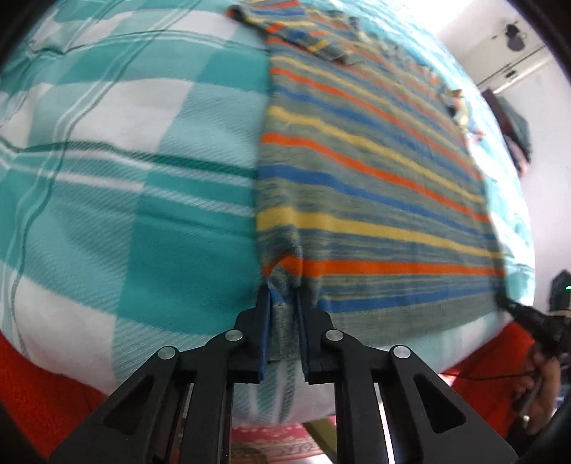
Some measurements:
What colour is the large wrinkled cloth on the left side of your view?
Teal with pale whitish bands
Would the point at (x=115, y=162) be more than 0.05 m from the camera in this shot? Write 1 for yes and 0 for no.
1
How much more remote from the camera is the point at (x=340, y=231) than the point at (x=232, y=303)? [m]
0.027 m.
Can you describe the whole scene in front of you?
My dark gripper fingers are at the bottom of the view, right at the edge of a striped piece of fabric. The fabric lies on a larger, wrinkled cloth with pale bands, and there is red material near the bottom corners. Some dark equipment is partly visible at the right side.
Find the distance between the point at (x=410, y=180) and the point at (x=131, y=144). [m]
0.215 m.
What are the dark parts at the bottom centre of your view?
My gripper's fingers
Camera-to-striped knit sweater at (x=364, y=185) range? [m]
0.147 m.
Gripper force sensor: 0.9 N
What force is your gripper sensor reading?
My gripper force sensor reads 0.9 N.
